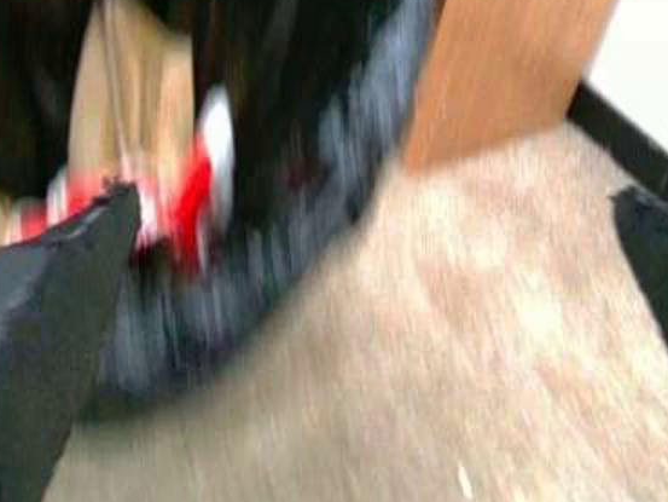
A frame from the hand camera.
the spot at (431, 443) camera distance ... 47.0 centimetres
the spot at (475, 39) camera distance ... 62.6 centimetres
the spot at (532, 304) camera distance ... 59.7 centimetres
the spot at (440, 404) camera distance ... 49.5 centimetres
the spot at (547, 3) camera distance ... 67.2 centimetres
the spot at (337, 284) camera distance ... 55.2 centimetres
